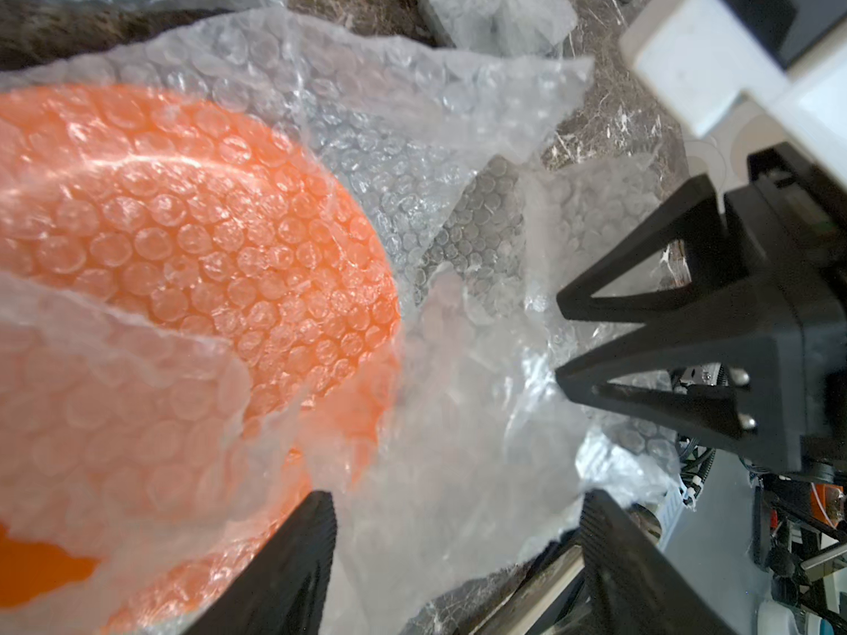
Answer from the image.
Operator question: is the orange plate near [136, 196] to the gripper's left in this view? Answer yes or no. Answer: Yes
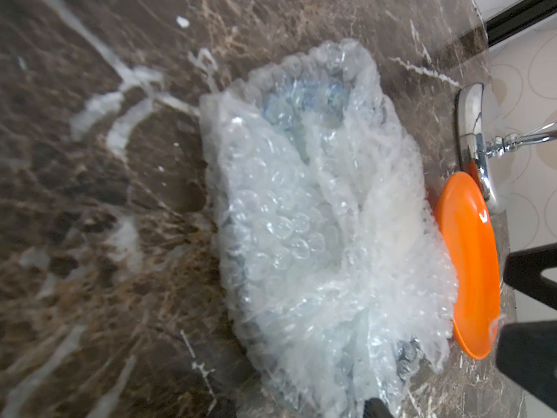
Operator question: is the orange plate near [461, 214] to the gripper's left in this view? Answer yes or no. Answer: No
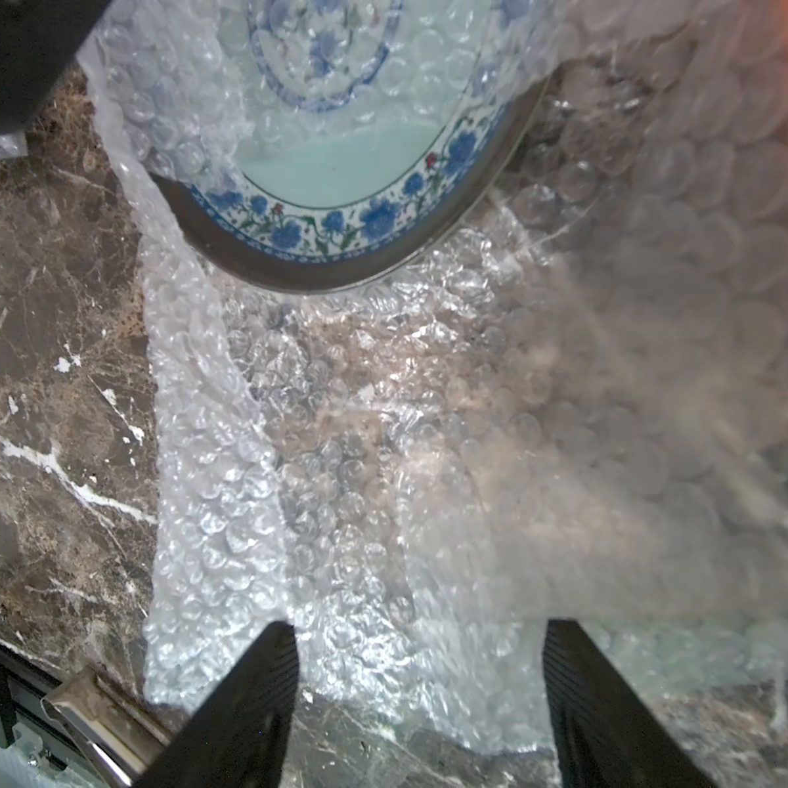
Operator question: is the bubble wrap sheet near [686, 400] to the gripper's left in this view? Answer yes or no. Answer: No
